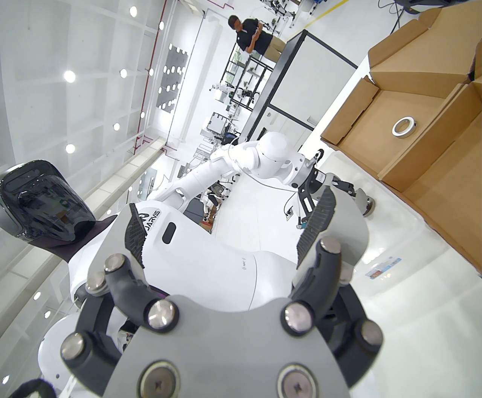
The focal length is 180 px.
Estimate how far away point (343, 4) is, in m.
2.469
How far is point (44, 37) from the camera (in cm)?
299.7
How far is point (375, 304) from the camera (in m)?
0.324
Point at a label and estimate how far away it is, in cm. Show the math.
Pixel: (385, 265)
Edges: (368, 276), (395, 258)
Span in pixels = √((395 - 368)² + (276 - 258)²) = 32 px
True span ≈ 6.4 cm
Depth = focal length · true span / span in pixels = 180 · 6.4 / 32 = 36.0 cm
